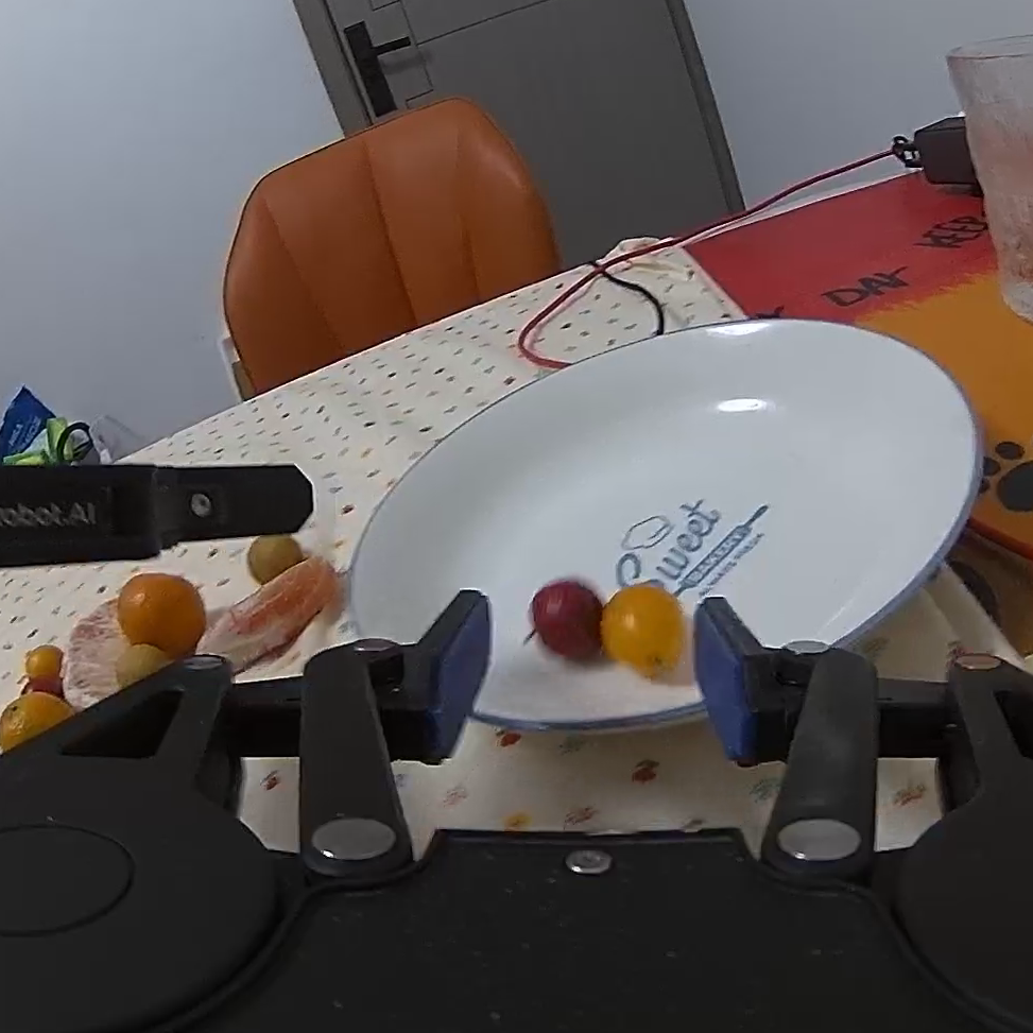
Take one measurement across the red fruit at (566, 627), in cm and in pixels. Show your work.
Real size ≈ 2.3 cm
Opposite edges: (566, 580), (566, 657)
Apparent size = 657 - 580 = 77 px
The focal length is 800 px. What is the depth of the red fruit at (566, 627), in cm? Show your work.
Distance = focal length · real size / apparent size = 800 · 2.3 / 77 = 23.9 cm
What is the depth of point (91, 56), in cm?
156.7
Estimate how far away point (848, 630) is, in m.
0.168
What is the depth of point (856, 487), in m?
0.254
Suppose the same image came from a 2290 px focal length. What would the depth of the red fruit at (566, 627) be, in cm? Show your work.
Distance = focal length · real size / apparent size = 2290 · 2.3 / 77 = 68.4 cm
